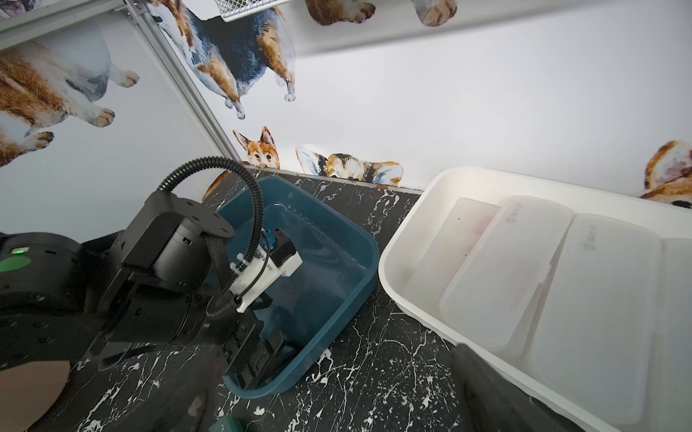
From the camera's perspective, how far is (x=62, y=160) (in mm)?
486

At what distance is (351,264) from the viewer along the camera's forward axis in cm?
40.2

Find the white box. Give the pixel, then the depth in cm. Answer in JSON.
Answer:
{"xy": [396, 269], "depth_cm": 33.0}

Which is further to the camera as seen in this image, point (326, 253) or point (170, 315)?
point (326, 253)

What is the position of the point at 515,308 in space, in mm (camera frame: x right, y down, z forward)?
(197, 92, 265)

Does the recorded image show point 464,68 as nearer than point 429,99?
Yes

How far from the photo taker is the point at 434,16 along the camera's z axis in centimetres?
31.5

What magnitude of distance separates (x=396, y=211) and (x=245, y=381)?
34.2 cm

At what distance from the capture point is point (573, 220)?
1.007ft

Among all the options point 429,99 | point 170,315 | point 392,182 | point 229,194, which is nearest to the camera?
point 170,315

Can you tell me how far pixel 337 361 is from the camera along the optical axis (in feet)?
1.069

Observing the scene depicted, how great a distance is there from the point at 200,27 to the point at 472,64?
53.0cm

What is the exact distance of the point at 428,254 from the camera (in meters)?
0.356

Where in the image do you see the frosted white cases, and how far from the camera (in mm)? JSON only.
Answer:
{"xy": [505, 269], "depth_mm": 293}

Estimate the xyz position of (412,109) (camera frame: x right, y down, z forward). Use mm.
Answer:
(130, -173, 412)

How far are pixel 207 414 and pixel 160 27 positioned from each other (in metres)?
0.754

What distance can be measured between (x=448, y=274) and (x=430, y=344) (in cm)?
8.8

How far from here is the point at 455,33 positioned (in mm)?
316

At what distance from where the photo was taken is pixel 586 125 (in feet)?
1.020
